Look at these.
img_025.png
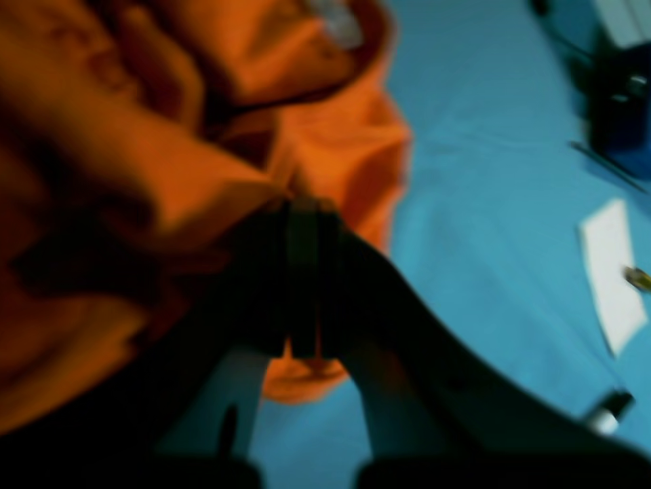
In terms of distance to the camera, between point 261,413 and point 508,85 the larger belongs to point 508,85.
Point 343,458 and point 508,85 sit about 0.27 m from each other.
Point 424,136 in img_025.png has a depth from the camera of 0.22 m.
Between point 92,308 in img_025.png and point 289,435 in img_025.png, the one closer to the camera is point 92,308 in img_025.png.
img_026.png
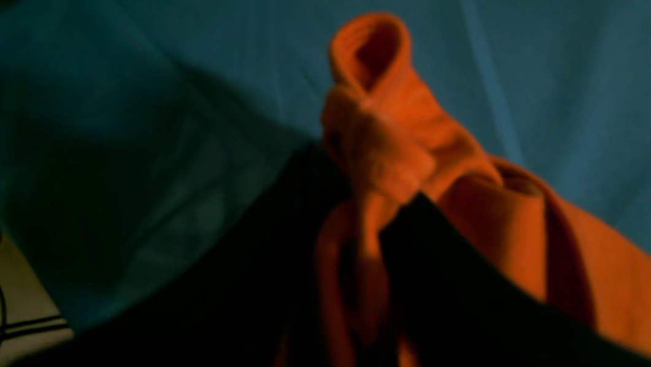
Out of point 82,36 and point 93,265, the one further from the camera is point 82,36.
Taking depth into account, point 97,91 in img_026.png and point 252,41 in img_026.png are 0.13 m apart.
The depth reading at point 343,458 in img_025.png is 0.19 m.
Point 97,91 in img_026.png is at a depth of 0.26 m.
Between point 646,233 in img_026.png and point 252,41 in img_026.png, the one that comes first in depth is point 646,233 in img_026.png.
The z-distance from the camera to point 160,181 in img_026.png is 0.24 m.
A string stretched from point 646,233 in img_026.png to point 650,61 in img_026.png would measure 0.10 m.
